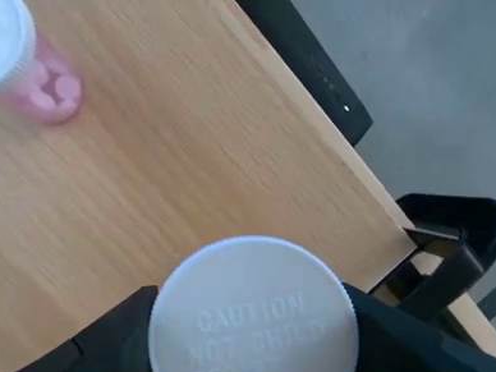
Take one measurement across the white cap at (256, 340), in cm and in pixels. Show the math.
Physical size ≈ 4.5 cm
Edges: (148, 340), (358, 340)
Size in the image = 358 − 148 = 210 px
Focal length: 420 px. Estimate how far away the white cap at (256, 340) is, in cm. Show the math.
Depth = focal length × physical size / size in the image = 420 × 4.5 / 210 = 9.0 cm
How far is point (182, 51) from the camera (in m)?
0.15
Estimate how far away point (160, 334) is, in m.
0.09
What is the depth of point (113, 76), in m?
0.15
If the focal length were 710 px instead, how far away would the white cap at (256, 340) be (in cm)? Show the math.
Depth = focal length × physical size / size in the image = 710 × 4.5 / 210 = 15.2 cm
